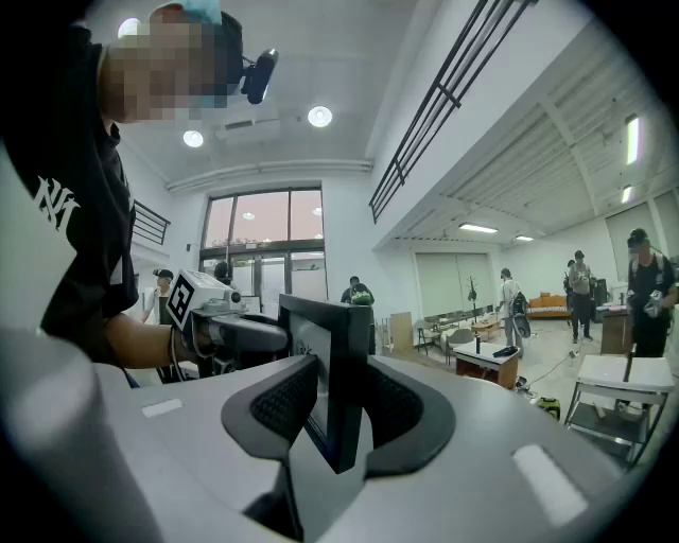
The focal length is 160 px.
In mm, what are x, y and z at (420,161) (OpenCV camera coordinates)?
(1150, -1603, 1810)

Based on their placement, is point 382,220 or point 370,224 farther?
point 370,224

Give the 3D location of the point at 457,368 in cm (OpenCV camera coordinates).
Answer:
(141.6, 109.0, 148.3)

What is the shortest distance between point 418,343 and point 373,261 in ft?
8.106

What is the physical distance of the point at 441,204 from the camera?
2.218 m

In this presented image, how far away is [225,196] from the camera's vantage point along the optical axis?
13.844 ft

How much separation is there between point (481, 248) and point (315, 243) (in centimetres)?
586.4

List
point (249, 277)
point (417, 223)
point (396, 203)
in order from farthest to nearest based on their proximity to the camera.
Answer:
1. point (249, 277)
2. point (417, 223)
3. point (396, 203)

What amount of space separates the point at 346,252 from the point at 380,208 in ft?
4.669

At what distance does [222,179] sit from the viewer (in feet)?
12.416

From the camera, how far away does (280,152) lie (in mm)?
3812

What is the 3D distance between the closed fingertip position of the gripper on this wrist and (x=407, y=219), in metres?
2.920

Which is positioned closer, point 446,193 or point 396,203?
point 446,193

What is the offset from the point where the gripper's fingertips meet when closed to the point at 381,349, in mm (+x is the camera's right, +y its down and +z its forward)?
(974, 1579, 3237)

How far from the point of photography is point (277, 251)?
4114mm

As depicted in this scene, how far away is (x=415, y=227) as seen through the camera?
3453 mm

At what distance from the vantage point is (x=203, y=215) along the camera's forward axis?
389.8 centimetres

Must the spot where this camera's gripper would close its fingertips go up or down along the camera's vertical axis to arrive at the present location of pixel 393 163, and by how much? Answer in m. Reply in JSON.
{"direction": "up", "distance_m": 2.319}

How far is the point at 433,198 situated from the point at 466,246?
4.019 meters

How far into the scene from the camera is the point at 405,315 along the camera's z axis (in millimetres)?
3943

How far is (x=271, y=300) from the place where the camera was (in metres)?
3.906

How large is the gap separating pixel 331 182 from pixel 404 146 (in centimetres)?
244.1

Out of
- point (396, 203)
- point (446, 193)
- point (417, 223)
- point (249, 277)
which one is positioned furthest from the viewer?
point (249, 277)

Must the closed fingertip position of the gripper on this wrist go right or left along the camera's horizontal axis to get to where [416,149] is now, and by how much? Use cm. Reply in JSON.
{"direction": "right", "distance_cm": 121.8}

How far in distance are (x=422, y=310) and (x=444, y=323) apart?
0.699m

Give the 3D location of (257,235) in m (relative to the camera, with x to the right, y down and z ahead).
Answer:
(-2.256, -1.135, 4.134)
